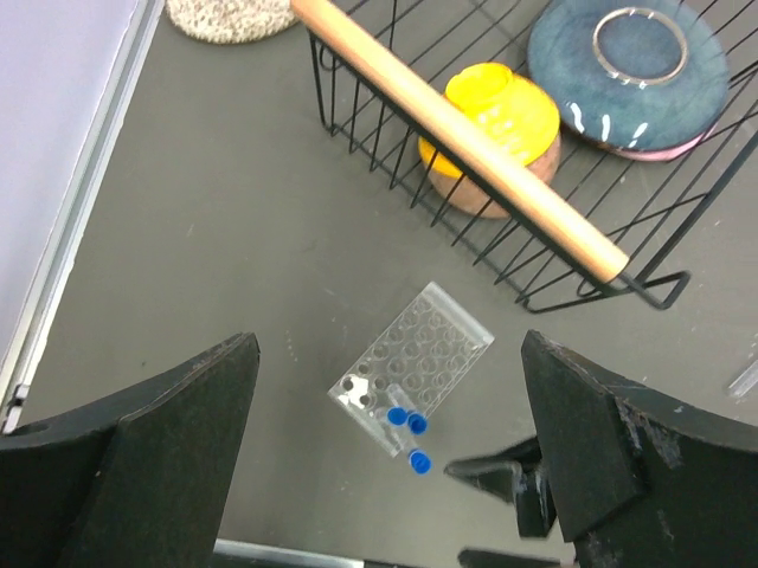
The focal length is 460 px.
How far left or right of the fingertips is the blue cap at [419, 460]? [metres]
0.023 right

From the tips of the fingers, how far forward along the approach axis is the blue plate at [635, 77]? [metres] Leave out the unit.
0.364

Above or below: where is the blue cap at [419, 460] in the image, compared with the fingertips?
below

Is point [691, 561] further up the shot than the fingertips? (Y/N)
N

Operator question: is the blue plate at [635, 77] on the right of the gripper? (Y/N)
Y

